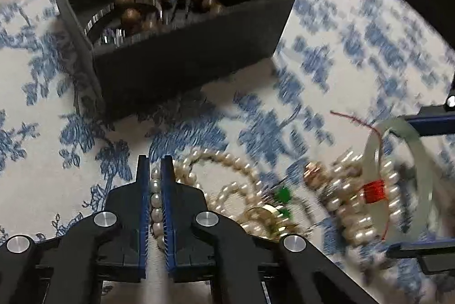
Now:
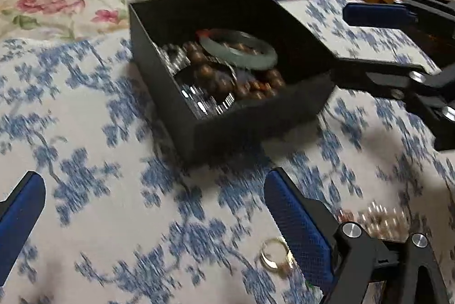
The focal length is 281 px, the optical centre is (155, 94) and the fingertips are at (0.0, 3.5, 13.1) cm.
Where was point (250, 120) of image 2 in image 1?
[169, 50]
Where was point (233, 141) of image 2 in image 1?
[164, 85]
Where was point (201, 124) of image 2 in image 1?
[99, 57]
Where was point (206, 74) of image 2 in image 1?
[130, 18]
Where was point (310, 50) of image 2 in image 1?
out of view
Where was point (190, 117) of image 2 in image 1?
[88, 52]
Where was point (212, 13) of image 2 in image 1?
out of view
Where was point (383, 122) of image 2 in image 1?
[353, 61]
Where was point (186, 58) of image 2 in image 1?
[112, 4]
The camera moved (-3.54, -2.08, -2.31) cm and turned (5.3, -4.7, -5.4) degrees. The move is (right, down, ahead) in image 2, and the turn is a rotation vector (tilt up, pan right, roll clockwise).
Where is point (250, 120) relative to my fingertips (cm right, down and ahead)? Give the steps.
Match in image 1: (169, 50)
Lens distortion: too large to triangulate
Depth ≈ 15.9 cm
Right of the camera ≈ 5.6 cm
Down from the camera ≈ 1.6 cm
Offset = (right, down, depth) − fingertips = (5.6, 1.6, 15.9) − (0.0, 3.5, 13.1) = (5.6, -1.9, 2.8) cm
Between the fingers? no
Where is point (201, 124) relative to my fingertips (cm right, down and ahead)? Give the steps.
Match in image 1: (99, 57)
Lens distortion: small
With the camera's turn undone = (99, 57) rotated by (-5.3, 4.7, 5.4) degrees = (125, 80)
Disparity in x = 125 − 201 = -76 px
Pixels from centre = 125 − 155 = -30 px
Depth = (focal length × move right − pixels from centre × move ahead) ÷ disparity = (281 × (-3.54) − (-30) × (-2.31)) ÷ (-76) = (-994.74 − 69.3) ÷ (-76) = -1064.04 ÷ (-76) = 14.0 cm
Right of the camera = (x − centre x) × depth ÷ focal length = (201 − 155) × 14.0 ÷ 281 = 2.3 cm
Down from the camera = (y − centre y) × depth ÷ focal length = (124 − 94) × 14.0 ÷ 281 = 1.5 cm
Offset = (right, down, depth) − fingertips = (2.3, 1.5, 14.0) − (0.0, 3.5, 13.1) = (2.3, -2.0, 0.9) cm
Between the fingers? maybe
